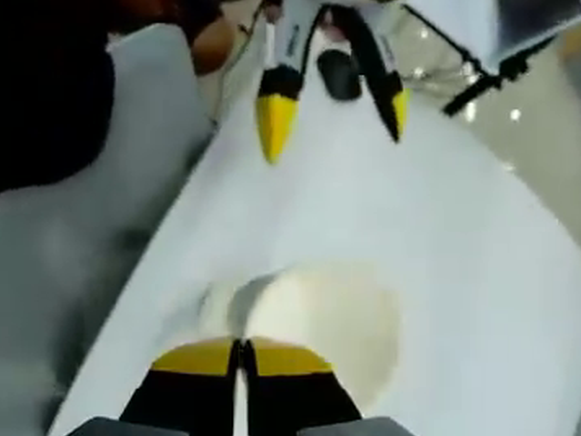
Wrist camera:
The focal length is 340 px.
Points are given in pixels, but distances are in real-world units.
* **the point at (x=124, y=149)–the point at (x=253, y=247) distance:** 179 mm.
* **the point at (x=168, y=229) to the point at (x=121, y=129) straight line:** 130 mm.
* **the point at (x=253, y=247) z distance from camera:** 389 mm.
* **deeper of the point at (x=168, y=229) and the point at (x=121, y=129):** The point at (x=168, y=229).
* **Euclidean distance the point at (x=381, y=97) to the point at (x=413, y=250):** 252 mm.
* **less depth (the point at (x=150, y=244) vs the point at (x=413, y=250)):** The point at (x=150, y=244).
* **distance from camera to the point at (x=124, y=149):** 278 mm.
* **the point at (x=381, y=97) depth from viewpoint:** 301 mm.
